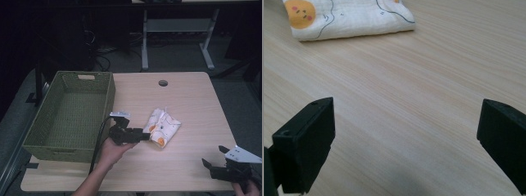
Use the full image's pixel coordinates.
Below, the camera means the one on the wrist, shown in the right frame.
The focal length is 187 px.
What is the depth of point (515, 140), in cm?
7.1
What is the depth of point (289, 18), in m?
0.195
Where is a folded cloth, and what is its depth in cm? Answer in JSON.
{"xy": [348, 11], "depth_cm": 22.3}
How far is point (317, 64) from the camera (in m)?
0.198
